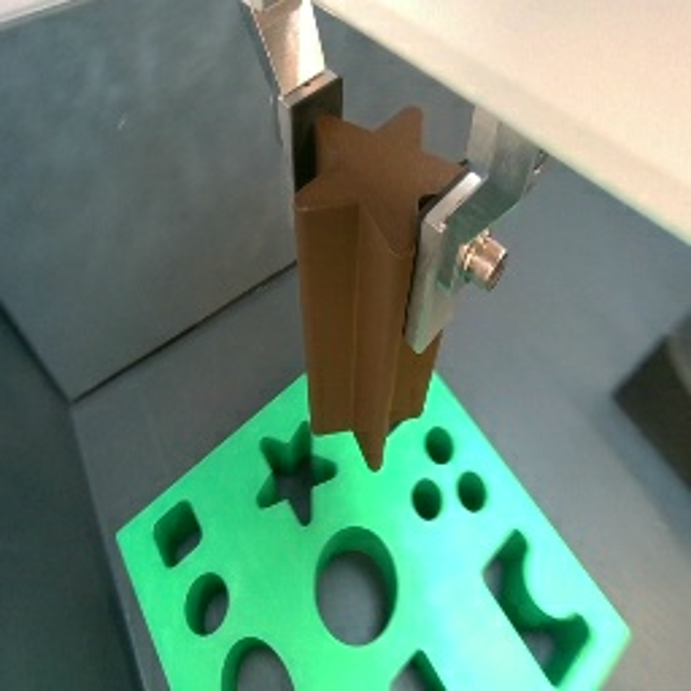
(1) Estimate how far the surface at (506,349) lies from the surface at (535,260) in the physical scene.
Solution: Roughly 9.8 centimeters.
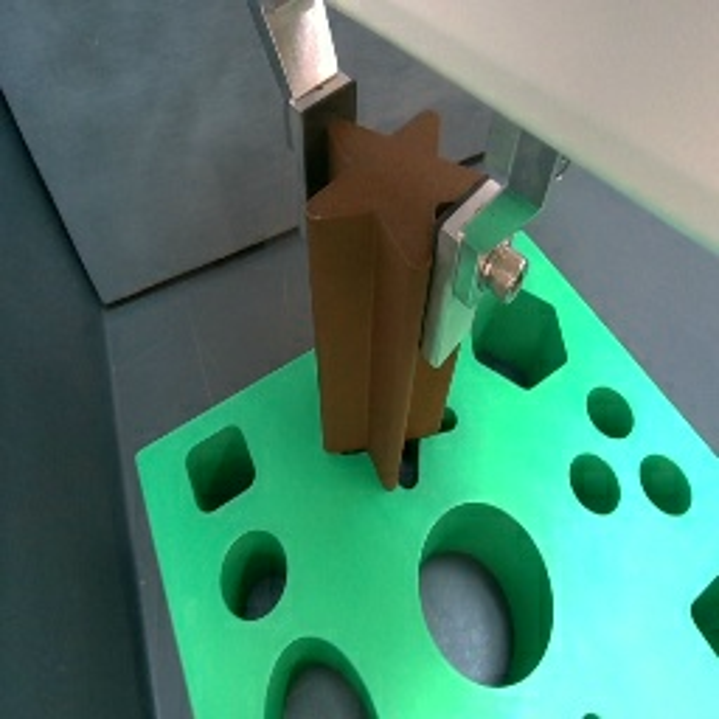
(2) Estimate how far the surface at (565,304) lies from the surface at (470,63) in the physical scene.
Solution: Roughly 18.9 centimeters.
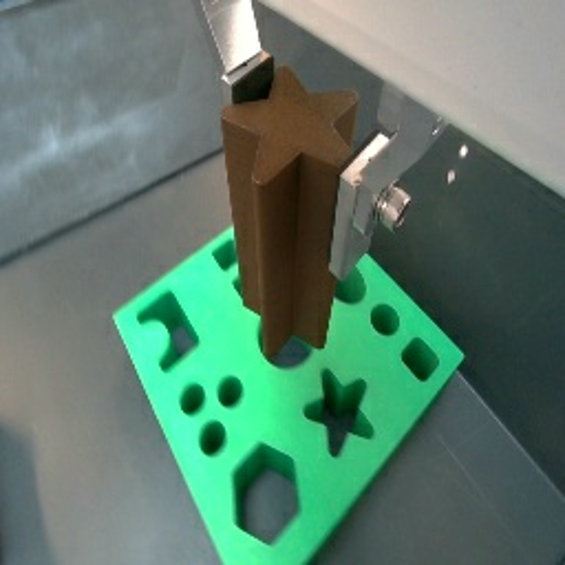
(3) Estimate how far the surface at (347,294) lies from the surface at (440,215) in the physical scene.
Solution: Roughly 10.9 centimeters.
